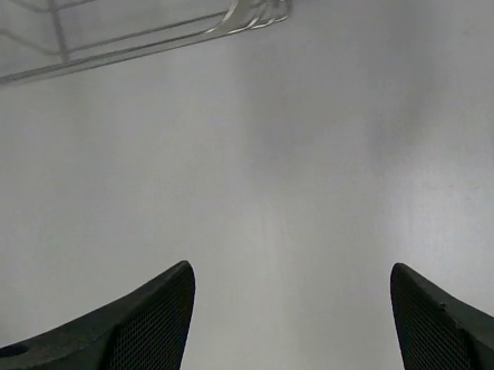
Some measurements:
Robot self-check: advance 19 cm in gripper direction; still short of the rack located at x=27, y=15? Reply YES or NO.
YES

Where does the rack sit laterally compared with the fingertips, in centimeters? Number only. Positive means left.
22.7

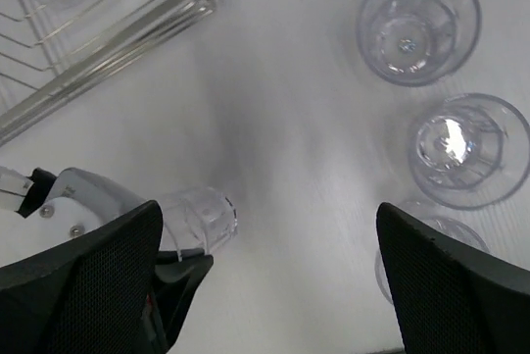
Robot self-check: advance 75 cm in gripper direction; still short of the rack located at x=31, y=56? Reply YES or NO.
NO

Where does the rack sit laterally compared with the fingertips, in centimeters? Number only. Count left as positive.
28.2

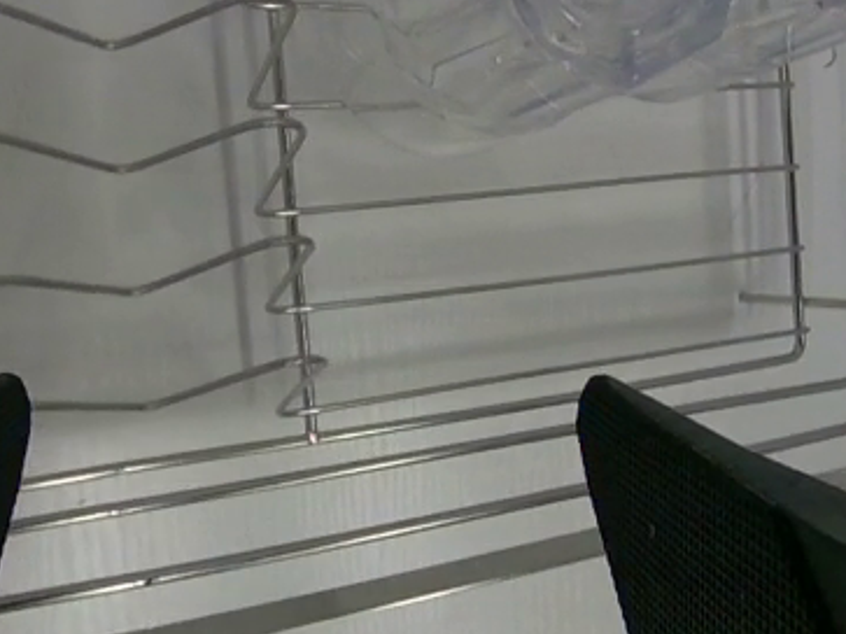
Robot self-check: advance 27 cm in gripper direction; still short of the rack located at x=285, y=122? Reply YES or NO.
NO

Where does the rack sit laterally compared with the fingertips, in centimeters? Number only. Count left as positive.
0.7

